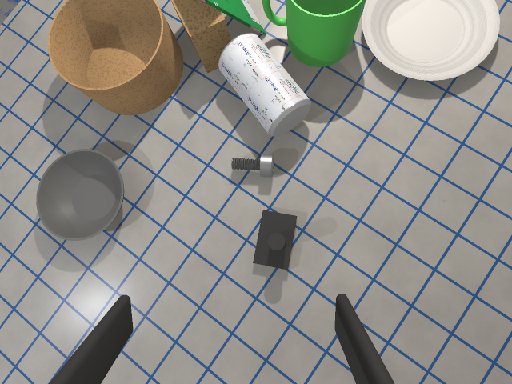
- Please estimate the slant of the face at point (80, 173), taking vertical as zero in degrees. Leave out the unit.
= 52
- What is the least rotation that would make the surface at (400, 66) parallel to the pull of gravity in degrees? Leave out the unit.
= 63
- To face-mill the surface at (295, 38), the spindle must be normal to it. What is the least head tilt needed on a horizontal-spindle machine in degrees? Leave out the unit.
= 1
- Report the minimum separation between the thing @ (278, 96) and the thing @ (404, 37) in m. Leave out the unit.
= 0.11
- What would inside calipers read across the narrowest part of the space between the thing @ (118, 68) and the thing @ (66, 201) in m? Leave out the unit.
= 0.06
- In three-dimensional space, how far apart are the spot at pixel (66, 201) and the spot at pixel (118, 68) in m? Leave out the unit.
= 0.21
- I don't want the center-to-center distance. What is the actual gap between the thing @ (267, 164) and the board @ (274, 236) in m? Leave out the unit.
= 0.04
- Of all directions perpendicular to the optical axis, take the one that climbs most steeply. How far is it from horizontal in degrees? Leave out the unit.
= 12
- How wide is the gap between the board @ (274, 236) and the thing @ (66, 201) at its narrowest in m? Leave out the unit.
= 0.18
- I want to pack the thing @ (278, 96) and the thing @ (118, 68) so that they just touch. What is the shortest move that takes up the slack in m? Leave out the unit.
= 0.06
